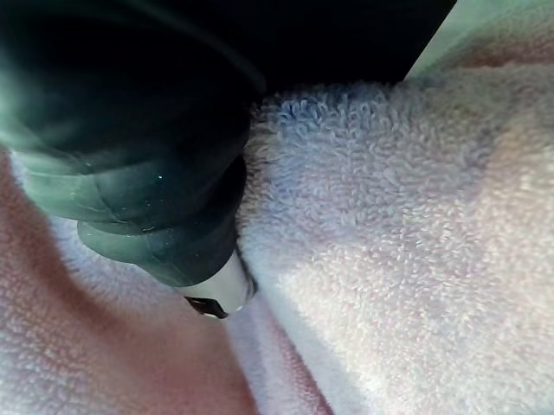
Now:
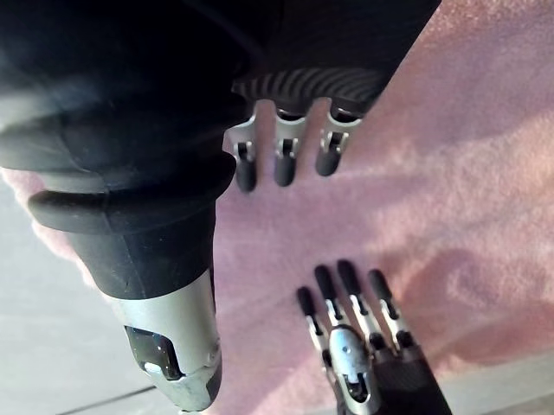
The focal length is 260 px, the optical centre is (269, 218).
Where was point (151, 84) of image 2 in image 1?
on the gripper
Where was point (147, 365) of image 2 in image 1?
on the gripper
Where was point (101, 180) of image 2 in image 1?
on the gripper
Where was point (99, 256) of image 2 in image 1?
on the gripper
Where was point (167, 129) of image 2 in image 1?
on the gripper
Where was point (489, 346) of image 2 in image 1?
out of view
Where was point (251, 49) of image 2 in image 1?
on the gripper
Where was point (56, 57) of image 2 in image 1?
on the gripper
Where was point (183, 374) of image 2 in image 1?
on the gripper
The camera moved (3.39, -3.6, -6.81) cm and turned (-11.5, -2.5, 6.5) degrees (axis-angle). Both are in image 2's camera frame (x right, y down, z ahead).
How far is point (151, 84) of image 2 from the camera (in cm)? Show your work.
Match in image 1: it moves with the camera, so can't triangulate
Depth ≈ 4.5 cm
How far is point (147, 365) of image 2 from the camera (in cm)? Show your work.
Match in image 1: it moves with the camera, so can't triangulate
Depth ≈ 8.9 cm
